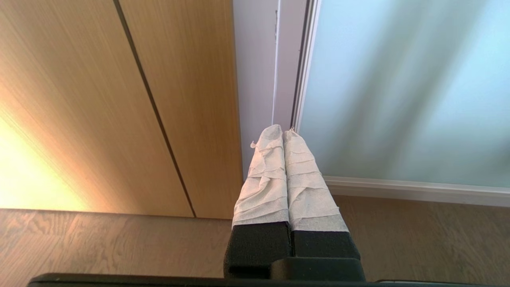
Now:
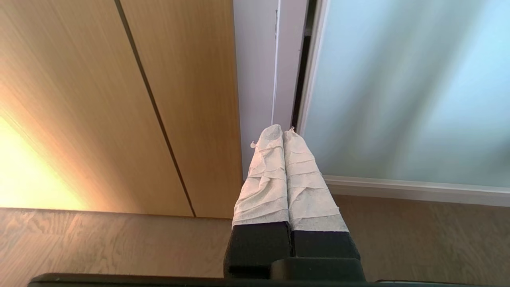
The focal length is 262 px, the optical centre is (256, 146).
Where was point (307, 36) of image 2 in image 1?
[307, 36]
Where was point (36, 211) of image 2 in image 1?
[36, 212]
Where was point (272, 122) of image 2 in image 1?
[272, 122]
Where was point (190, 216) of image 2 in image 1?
[191, 216]
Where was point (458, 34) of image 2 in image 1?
[459, 34]
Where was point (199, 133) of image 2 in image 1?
[199, 134]
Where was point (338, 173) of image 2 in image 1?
[338, 174]
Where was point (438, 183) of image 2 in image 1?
[439, 183]
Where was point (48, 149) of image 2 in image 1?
[48, 150]
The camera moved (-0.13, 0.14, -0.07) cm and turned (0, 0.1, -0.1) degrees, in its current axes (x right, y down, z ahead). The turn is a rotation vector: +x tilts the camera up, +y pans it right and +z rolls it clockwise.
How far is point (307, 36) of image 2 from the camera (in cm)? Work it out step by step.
Match in image 1: (307, 36)
Lens distortion: small
With the camera's turn undone = (307, 36) rotated by (0, -0.1, 0.1) degrees = (307, 36)
Shift in x = 307 - 307 = 0 px, too small to triangulate
Depth: about 52.2 cm
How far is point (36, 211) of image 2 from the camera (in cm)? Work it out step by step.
Match in image 1: (36, 212)
Lens distortion: small
With the camera's turn undone = (36, 212) rotated by (0, -0.1, 0.1) degrees = (35, 212)
Shift in x = 35 - 36 = -1 px, too small to triangulate
Depth: about 88.1 cm
